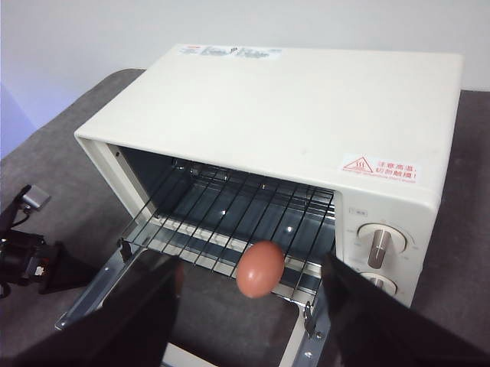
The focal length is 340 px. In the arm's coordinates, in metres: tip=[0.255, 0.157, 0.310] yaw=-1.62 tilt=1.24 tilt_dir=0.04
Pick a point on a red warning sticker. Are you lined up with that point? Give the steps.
Red warning sticker: pixel (380, 168)
Where the gripper would land if lowered straight down: (290, 360)
Gap right in the image ~ 0.078 m
Gap up in the image ~ 0.126 m
Image right, in the arm's axes = (cos(yaw), sin(yaw)) = (cos(-1.62), sin(-1.62)) = (-0.049, -0.999)
Image up, in the arm's axes = (-sin(yaw), cos(yaw)) = (0.999, -0.049)
Move = gap right * image right + gap up * image up = 0.078 * (-0.049, -0.999) + 0.126 * (0.999, -0.049) = (0.122, -0.084) m
New position = tip + move = (0.255, 0.157) + (0.122, -0.084) = (0.377, 0.073) m
Distance to move = sqrt(0.122**2 + (-0.084)**2) = 0.148 m
Lined up (within 0.02 m)? 0.148 >= 0.02, so no
